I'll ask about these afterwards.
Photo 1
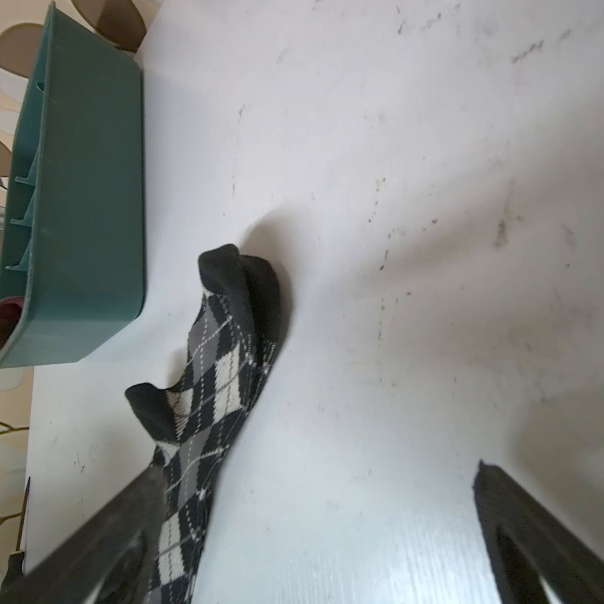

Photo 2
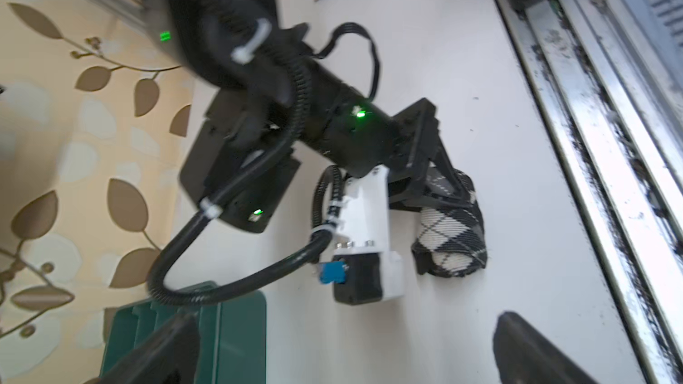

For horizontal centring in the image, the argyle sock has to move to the left.
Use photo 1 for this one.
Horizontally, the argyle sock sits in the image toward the left.
